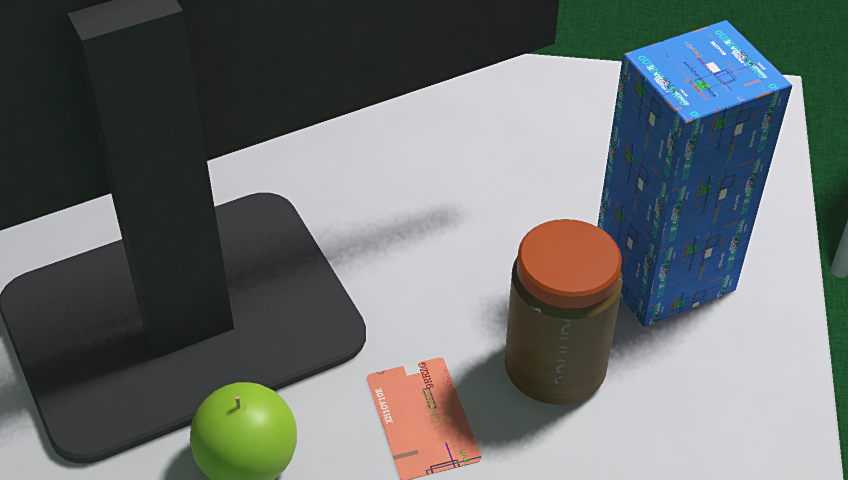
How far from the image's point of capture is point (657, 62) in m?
0.810

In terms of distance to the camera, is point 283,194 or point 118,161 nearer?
point 118,161

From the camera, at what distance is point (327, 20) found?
0.790 m

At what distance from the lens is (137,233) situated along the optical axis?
798mm

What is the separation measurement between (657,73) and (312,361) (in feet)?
0.960

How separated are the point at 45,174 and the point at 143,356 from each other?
0.168 meters

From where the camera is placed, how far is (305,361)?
2.899ft

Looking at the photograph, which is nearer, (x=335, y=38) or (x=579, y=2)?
(x=335, y=38)

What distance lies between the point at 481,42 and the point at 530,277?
16.7 cm

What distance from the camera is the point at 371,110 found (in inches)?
41.92

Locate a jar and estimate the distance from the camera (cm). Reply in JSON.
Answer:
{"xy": [562, 311], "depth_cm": 80.0}

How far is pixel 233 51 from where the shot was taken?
77.2 cm

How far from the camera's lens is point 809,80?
2.399 m

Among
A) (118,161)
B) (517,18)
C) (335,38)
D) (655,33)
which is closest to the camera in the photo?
(118,161)

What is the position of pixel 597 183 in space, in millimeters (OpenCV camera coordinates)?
(132, -43, 1011)

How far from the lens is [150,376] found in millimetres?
875

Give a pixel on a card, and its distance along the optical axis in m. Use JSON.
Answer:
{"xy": [423, 419], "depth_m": 0.864}

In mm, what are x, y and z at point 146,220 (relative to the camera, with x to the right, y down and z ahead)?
(-166, -12, 794)

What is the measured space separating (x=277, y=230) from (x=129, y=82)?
26.3cm
